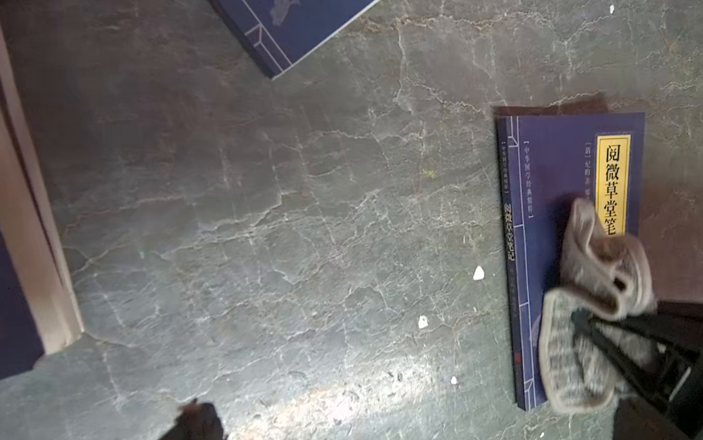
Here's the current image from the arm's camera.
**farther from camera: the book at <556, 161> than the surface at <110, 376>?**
Yes

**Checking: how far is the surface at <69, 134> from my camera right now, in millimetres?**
174

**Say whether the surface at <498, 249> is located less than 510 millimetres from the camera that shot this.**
Yes

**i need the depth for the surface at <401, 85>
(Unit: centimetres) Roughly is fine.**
22

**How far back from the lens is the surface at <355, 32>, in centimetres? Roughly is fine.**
21

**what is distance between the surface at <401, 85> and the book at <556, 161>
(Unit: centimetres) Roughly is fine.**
13

